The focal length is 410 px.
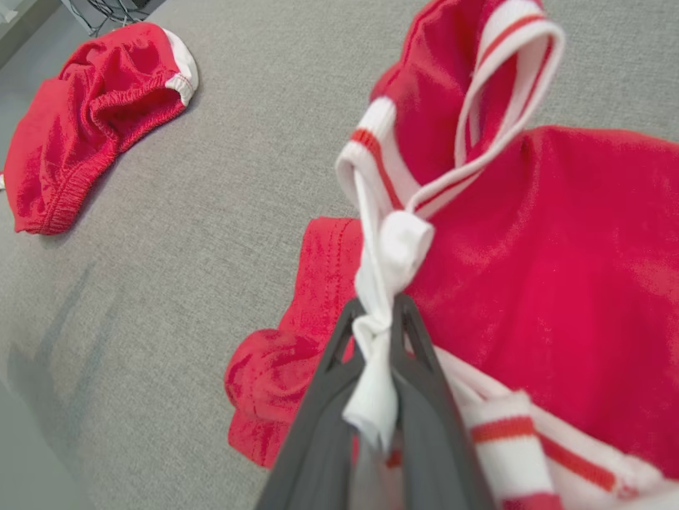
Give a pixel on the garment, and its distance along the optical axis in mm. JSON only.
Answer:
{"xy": [631, 272], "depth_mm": 126}

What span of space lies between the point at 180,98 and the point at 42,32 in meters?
1.447

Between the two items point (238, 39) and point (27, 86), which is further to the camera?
point (27, 86)

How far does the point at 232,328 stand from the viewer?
0.675 ft

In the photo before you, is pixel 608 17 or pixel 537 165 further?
pixel 608 17

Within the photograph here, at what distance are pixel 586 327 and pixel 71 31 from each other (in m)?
1.659

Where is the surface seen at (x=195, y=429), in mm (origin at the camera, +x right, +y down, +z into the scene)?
(-65, 79, 194)

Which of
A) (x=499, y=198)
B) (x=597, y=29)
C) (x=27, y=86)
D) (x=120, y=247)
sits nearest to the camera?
(x=499, y=198)

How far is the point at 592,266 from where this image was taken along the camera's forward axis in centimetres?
13.1

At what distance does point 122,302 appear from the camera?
249 mm

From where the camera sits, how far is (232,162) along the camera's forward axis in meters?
0.257

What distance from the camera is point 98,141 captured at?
31.1 centimetres

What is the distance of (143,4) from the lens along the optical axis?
1074 millimetres

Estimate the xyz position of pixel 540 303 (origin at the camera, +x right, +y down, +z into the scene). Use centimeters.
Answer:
(6.5, 1.6, 12.8)

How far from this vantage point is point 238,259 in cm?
22.2

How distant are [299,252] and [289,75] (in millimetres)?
139

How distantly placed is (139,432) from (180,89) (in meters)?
0.228

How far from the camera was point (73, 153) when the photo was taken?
0.304m
